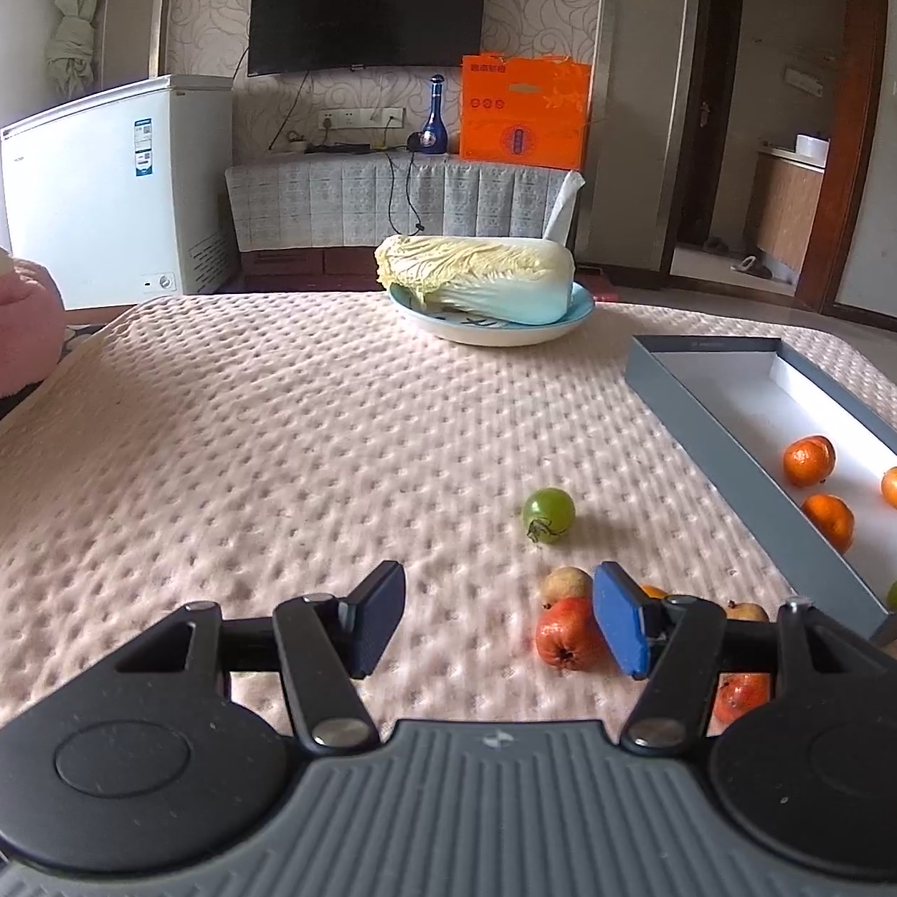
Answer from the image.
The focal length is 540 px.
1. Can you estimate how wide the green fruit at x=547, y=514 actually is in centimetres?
2.8
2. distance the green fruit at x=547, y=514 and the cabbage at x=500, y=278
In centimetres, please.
27.9
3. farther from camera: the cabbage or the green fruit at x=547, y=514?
cabbage
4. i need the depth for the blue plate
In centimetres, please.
45.5
